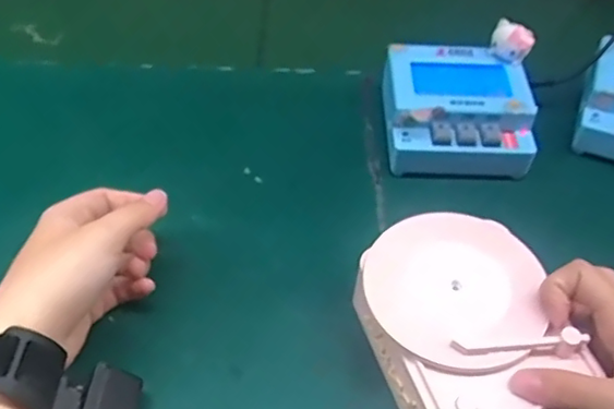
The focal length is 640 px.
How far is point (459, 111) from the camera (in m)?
0.45
